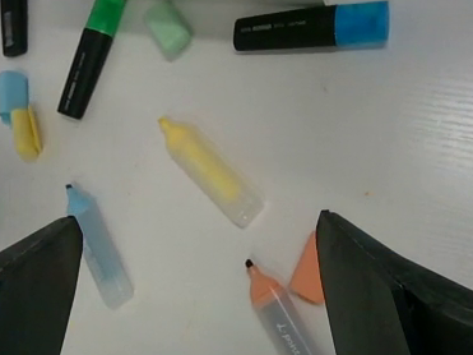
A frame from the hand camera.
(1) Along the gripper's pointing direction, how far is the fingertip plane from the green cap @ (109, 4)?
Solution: Approximately 276 millimeters
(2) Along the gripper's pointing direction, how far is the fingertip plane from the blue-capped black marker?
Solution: Approximately 190 millimeters
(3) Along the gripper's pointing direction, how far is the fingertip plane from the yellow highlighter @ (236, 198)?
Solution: Approximately 117 millimeters
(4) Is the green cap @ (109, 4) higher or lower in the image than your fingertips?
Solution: Higher
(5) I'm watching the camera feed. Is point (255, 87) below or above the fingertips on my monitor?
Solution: Above
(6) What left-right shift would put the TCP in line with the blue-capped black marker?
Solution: Right by 90 millimeters
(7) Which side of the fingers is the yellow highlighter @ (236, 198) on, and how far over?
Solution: Right by 20 millimeters
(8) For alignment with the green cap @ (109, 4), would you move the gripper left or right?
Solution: Left
